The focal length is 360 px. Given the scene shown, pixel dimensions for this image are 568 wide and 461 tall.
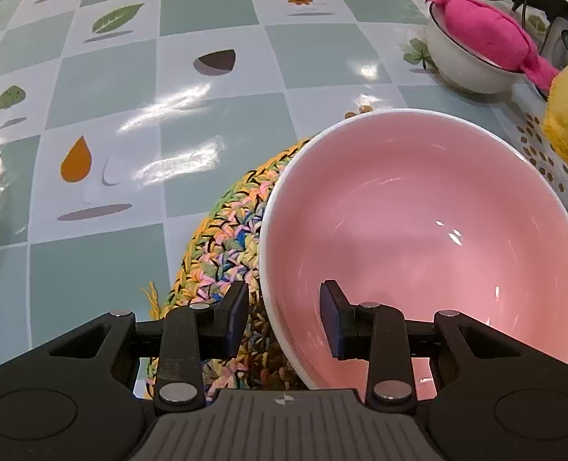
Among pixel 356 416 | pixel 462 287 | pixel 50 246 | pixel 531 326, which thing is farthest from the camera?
pixel 50 246

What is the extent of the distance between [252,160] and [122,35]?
8.01 inches

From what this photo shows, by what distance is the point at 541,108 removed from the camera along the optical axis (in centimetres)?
32.0

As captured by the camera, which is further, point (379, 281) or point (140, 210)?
point (140, 210)

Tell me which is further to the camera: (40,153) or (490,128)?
(490,128)

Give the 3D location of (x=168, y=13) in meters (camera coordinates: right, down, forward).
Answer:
(-0.121, -0.222, 0.316)

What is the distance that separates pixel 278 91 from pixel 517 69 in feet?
0.694

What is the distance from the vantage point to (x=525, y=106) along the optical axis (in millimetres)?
316

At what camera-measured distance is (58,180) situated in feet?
0.748

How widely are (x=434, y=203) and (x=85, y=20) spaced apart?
1.265ft

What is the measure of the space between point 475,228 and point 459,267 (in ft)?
0.078

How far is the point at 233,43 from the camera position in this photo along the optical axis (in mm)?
301

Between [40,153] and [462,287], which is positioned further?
[40,153]

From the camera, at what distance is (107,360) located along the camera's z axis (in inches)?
2.70

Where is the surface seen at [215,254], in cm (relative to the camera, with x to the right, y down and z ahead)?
(-4.0, 1.5, 21.3)

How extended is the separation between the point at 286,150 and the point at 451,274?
139 millimetres

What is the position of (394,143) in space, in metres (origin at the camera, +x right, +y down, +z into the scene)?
(0.055, -0.042, 0.171)

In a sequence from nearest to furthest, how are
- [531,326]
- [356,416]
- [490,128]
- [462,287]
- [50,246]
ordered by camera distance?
[356,416] < [531,326] < [462,287] < [50,246] < [490,128]

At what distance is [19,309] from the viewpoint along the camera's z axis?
0.618ft

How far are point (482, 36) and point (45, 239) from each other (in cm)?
38.1

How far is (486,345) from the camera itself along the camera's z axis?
0.079m

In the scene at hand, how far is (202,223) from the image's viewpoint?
224 mm

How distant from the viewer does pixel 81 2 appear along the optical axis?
0.322 m
